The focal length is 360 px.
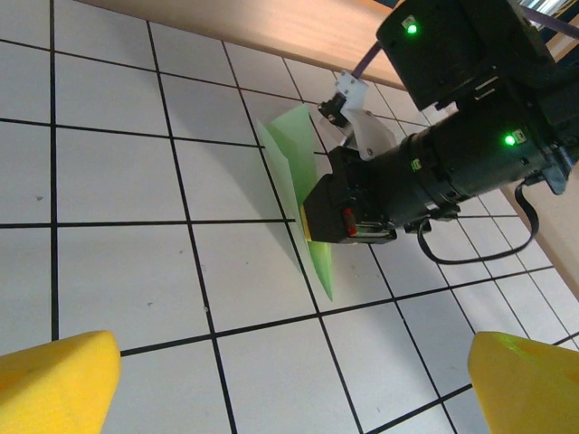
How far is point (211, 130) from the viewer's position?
0.387 meters

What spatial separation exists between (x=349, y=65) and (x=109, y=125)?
1.514 ft

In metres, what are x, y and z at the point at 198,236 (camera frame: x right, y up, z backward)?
(-0.077, -0.015, -0.308)

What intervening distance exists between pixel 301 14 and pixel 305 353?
1.586ft

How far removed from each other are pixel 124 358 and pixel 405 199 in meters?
0.216

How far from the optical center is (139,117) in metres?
0.351

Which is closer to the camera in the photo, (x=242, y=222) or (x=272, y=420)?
(x=272, y=420)

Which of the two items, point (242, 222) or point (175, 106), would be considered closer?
point (242, 222)

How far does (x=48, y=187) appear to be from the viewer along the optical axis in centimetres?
27.0

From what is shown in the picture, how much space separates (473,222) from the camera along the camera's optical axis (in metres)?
0.545

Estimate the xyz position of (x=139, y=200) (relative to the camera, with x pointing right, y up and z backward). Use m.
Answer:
(-0.125, 0.016, -0.300)

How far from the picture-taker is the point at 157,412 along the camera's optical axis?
0.223 metres

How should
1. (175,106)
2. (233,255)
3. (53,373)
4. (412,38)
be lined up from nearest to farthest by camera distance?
(53,373)
(412,38)
(233,255)
(175,106)

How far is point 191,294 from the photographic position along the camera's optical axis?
0.907 feet

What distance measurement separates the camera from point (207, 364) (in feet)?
0.831

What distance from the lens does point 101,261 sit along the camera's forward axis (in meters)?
0.259

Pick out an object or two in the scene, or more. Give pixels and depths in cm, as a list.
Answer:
- plane (291, 146): 37.6 cm

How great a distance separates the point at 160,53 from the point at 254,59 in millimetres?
142
